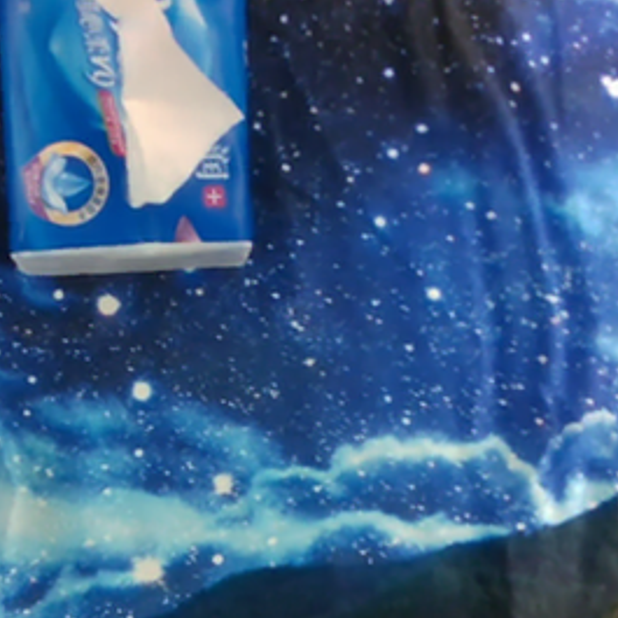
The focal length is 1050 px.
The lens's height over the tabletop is 44.3 cm.
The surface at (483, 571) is 0.0 cm above the tabletop.
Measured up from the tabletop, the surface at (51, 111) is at 4.7 cm.
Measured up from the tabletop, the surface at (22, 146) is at 4.5 cm.
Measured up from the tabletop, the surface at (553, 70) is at 0.0 cm.
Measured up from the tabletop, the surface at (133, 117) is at 6.8 cm.
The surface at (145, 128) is 6.8 cm above the tabletop.
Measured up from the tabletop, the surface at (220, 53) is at 4.8 cm.
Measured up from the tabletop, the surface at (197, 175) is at 4.9 cm.
